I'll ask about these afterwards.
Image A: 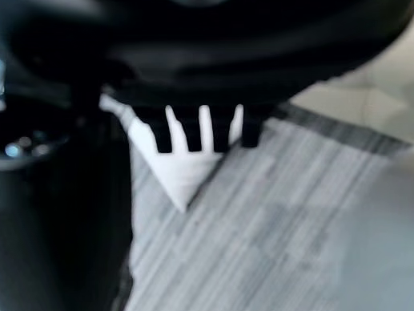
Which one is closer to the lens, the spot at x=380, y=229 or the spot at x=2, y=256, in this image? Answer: The spot at x=2, y=256.
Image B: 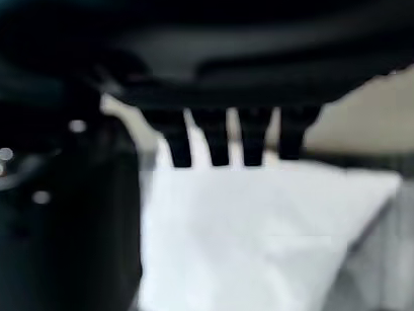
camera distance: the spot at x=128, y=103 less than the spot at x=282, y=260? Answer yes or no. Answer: Yes.
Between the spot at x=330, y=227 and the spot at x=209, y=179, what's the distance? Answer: 204 mm.
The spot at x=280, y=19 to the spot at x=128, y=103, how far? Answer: 43 mm.
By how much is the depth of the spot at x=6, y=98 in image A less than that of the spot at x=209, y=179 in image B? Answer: 443 mm.
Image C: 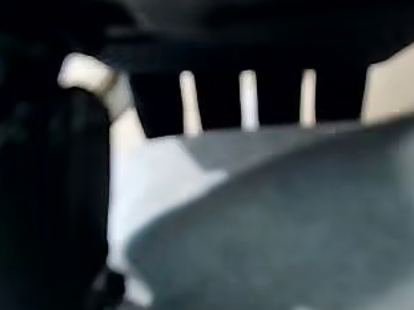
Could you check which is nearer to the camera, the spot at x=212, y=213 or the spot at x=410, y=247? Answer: The spot at x=410, y=247.
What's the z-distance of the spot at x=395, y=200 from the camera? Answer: 95 mm.
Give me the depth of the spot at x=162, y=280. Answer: 110 mm.
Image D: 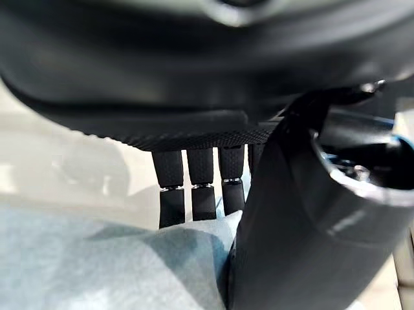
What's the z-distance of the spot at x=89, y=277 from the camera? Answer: 65 mm.
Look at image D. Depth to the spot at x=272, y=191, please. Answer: 66 mm.
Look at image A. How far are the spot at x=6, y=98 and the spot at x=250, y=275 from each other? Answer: 702 mm.
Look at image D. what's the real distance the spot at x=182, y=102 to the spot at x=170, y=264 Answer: 62 mm.
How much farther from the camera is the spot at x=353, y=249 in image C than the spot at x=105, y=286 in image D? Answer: 33 mm.
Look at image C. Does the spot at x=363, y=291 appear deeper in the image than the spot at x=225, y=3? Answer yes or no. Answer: Yes.
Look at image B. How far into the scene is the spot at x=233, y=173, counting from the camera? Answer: 490 mm.
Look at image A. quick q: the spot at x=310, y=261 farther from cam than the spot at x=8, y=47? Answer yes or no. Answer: Yes.
